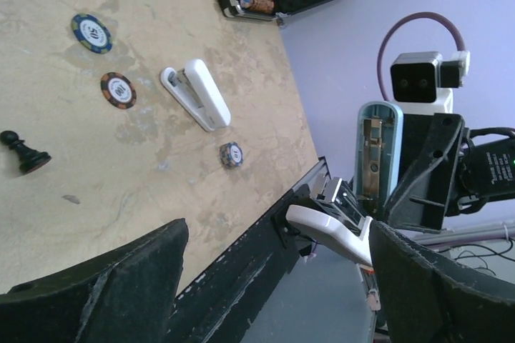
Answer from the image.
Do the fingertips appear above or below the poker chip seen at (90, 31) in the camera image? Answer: In the camera image, the fingertips are below the poker chip seen at (90, 31).
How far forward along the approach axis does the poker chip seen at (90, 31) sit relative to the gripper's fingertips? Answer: 235 mm from the fingertips.
